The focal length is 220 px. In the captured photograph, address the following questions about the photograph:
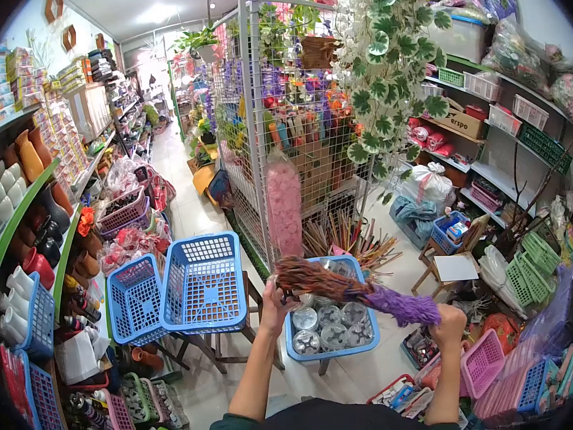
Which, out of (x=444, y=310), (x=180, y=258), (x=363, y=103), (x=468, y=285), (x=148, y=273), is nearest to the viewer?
(x=444, y=310)

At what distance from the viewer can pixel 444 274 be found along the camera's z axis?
113.9 cm

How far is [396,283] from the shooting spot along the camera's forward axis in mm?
1905

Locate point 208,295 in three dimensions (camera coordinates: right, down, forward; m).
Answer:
(-0.317, 0.326, 0.814)

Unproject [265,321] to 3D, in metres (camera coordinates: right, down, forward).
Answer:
(-0.041, 0.204, 0.385)

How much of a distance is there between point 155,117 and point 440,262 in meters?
6.758

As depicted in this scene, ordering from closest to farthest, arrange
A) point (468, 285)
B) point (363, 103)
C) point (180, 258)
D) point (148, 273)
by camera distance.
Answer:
point (363, 103)
point (180, 258)
point (148, 273)
point (468, 285)

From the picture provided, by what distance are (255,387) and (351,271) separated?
24.28 inches

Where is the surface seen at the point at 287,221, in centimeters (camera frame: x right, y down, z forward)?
(0.3, 2.7, 99.0)

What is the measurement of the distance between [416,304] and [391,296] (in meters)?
0.054

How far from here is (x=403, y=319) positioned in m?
0.338

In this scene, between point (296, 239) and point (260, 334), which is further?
point (296, 239)

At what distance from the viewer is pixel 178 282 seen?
80.0 cm

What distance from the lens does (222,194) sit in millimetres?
1756

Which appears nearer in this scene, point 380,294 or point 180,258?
point 380,294

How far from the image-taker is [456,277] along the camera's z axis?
43.39 inches

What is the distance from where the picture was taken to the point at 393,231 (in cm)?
204.6

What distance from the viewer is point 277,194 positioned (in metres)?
0.920

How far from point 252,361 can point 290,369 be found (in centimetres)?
110.4

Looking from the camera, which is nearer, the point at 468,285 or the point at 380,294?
the point at 380,294

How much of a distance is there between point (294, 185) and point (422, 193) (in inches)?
62.96

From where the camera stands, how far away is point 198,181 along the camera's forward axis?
2.387m

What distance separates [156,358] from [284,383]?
2.735 ft
